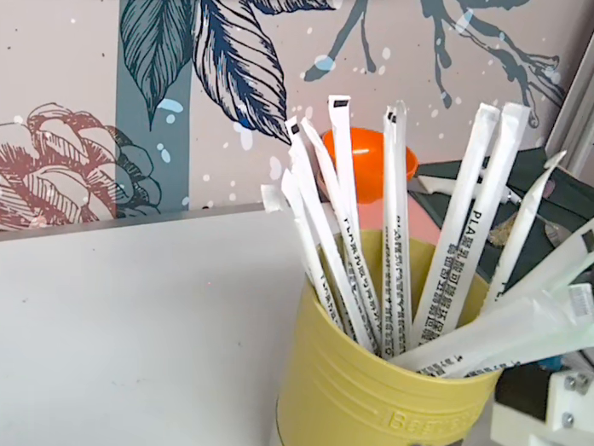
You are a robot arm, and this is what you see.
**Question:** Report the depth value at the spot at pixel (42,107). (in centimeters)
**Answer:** 53.8 cm

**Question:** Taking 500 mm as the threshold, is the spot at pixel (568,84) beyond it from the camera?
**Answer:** yes

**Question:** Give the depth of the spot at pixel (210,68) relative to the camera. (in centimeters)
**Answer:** 61.1 cm

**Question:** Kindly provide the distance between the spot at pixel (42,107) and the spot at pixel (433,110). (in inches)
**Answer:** 20.2 in

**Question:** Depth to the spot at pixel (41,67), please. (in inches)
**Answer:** 20.4 in

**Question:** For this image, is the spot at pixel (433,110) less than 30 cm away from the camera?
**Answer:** no

